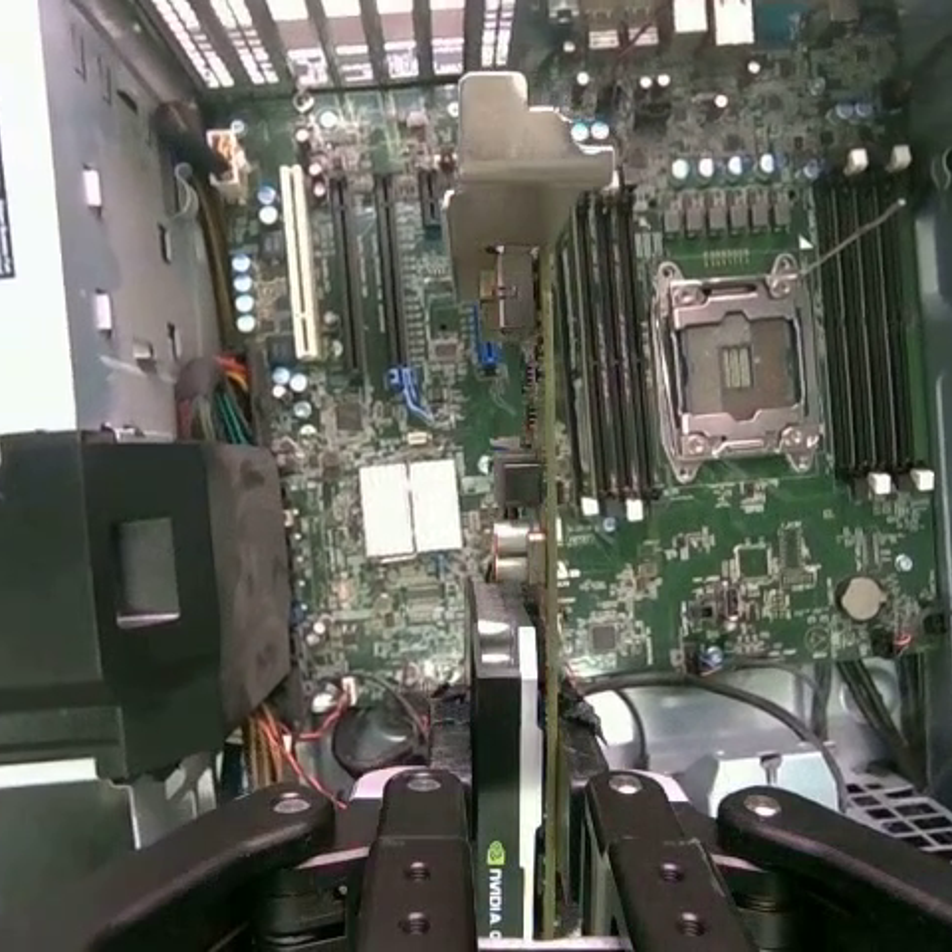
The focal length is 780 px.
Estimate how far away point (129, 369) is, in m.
0.258
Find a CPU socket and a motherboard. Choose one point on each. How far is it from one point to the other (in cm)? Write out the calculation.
CPU socket: pixel (736, 348), depth: about 36.4 cm
Motherboard: pixel (744, 494), depth: about 36.8 cm
Difference across the image: about 6.9 cm
Depth difference = 36.8 - 36.4 = 0.4 cm
Straight-line distance = sqrt(difference across the image^2 + depth difference^2) = sqrt(6.9^2 + 0.4^2) = 6.9 cm
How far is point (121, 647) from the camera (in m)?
0.223
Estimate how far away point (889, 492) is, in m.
0.356
